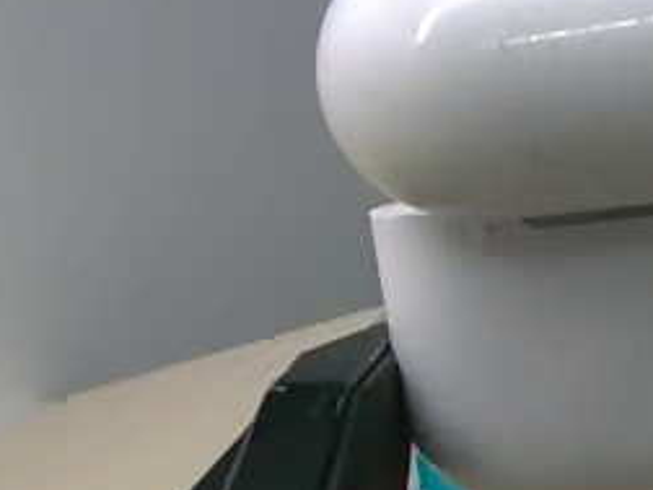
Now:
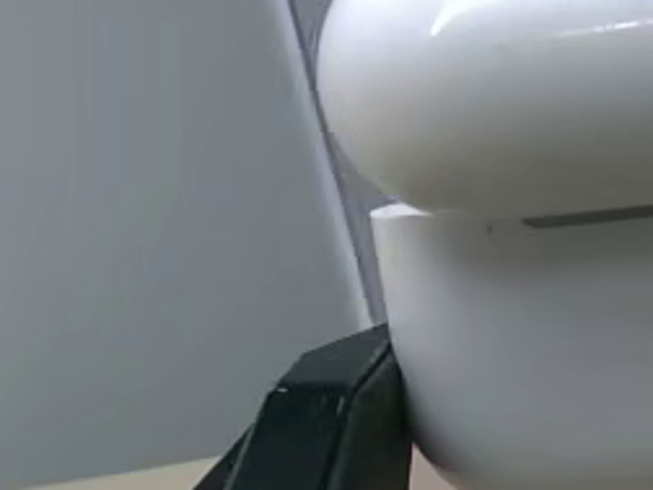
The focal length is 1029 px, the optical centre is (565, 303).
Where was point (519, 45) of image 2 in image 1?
moved
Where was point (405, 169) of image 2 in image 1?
on the gripper
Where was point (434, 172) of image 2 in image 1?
on the gripper
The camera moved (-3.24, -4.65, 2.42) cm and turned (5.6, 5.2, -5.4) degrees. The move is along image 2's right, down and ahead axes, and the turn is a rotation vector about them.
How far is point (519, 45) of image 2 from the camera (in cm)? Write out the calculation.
Same point in image 1: it moved, so can't triangulate
Depth ~ 6.8 cm
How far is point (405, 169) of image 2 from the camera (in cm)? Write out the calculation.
Same point in image 1: it moves with the camera, so can't triangulate
Depth ~ 7.4 cm
